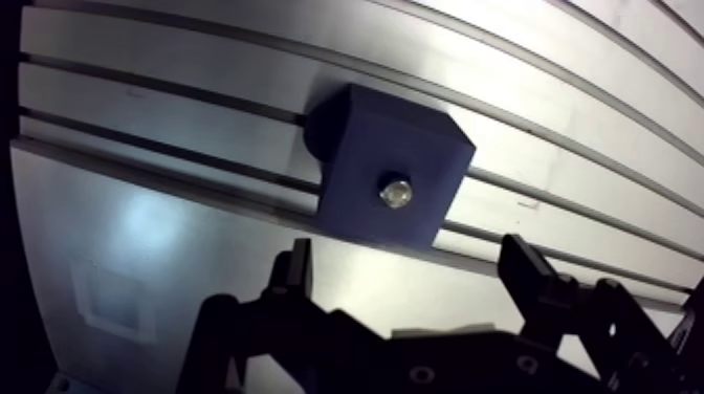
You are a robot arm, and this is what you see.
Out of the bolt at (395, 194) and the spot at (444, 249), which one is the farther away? Looking at the bolt at (395, 194) and the spot at (444, 249), the one further back is the spot at (444, 249).
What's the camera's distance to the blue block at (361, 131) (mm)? The estimated depth of the blue block at (361, 131) from the camera is 212 mm.
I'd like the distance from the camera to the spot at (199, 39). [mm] The distance between the lens and the spot at (199, 39) is 253 mm.
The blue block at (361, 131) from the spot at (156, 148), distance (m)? Straight-line distance, the blue block at (361, 131) to the spot at (156, 148): 0.178 m.
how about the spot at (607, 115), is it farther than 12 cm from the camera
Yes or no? yes
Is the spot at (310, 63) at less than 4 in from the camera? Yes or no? no
